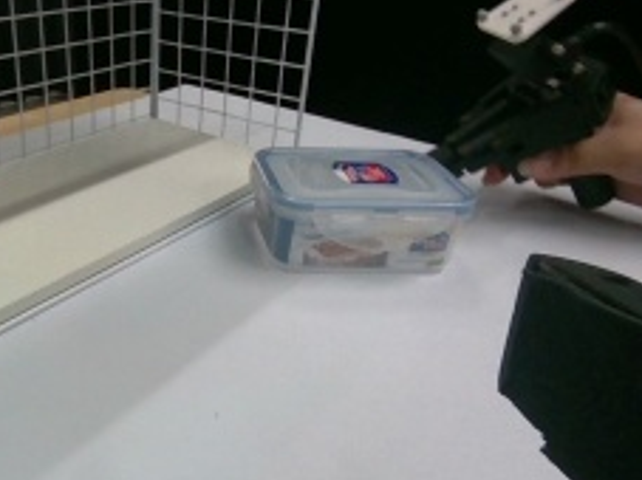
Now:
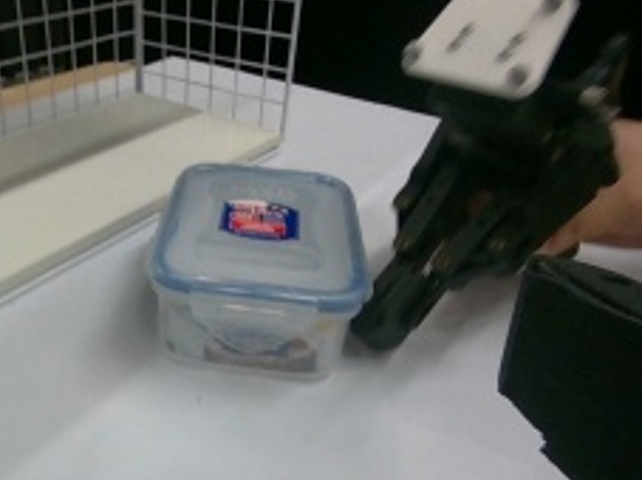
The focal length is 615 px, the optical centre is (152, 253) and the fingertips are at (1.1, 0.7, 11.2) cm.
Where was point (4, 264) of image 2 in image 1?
[26, 280]
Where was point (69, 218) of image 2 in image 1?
[89, 238]
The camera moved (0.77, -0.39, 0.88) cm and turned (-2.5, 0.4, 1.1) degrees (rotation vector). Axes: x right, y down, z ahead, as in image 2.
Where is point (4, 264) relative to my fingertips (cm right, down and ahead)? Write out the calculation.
Same point in image 1: (26, 280)
Lens distortion: small
Corrected for the turn = (26, 280) rotated by (2.5, -0.4, -1.1) degrees = (22, 256)
Shift in x = 22 − 4 = 18 px
Pixels from centre = 22 − 152 = -130 px
Depth = (focal length × move right − pixels from centre × move ahead) ÷ shift = (615 × 0.77 − (-130) × 0.88) ÷ 18 = (473.55 − (-114.4)) ÷ 18 = 587.95 ÷ 18 = 32.7 cm
Right of the camera = (x − centre x) × depth ÷ focal length = (4 − 152) × 32.7 ÷ 615 = -7.9 cm
Down from the camera = (y − centre y) × depth ÷ focal length = (264 − 253) × 32.7 ÷ 615 = 0.6 cm
From the fingertips = (right, down, depth) − fingertips = (-7.9, 0.6, 32.7) − (1.1, 0.7, 11.2) = (-9.0, -0.1, 21.5) cm
Is that point where the fingertips would close? no
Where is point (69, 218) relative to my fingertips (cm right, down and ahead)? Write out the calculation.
Same point in image 1: (89, 238)
Lens distortion: small
Corrected for the turn = (89, 238) rotated by (2.5, -0.4, -1.1) degrees = (84, 212)
Shift in x = 84 − 69 = 15 px
Pixels from centre = 84 − 152 = -68 px
Depth = (focal length × move right − pixels from centre × move ahead) ÷ shift = (615 × 0.77 − (-68) × 0.88) ÷ 15 = (473.55 − (-59.84)) ÷ 15 = 533.39 ÷ 15 = 35.6 cm
Right of the camera = (x − centre x) × depth ÷ focal length = (69 − 152) × 35.6 ÷ 615 = -4.8 cm
Down from the camera = (y − centre y) × depth ÷ focal length = (218 − 253) × 35.6 ÷ 615 = -2.0 cm
From the fingertips = (right, down, depth) − fingertips = (-4.8, -2.0, 35.6) − (1.1, 0.7, 11.2) = (-5.9, -2.7, 24.4) cm
Is that point where the fingertips would close? no
